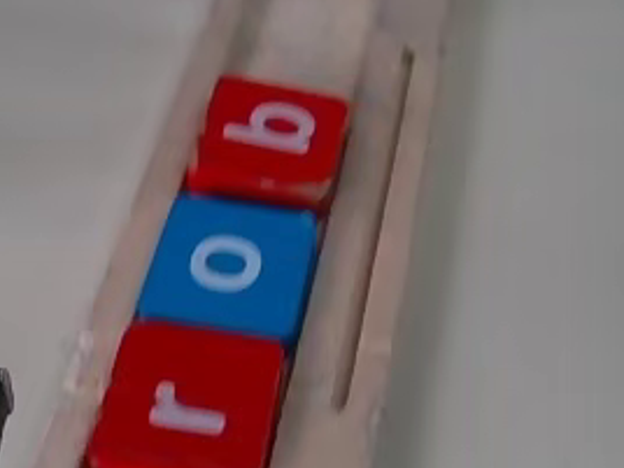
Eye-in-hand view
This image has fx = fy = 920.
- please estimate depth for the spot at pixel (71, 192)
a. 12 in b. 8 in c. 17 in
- b
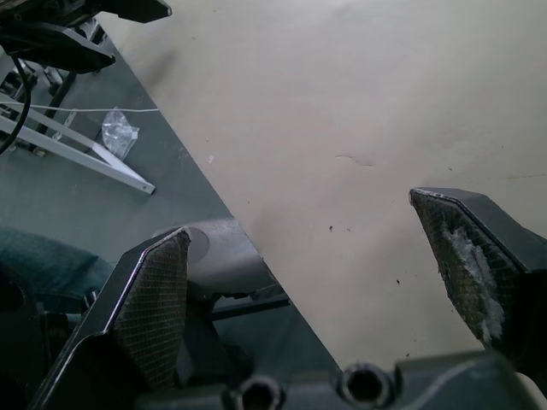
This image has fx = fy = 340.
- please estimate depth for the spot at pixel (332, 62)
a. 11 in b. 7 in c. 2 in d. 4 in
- b
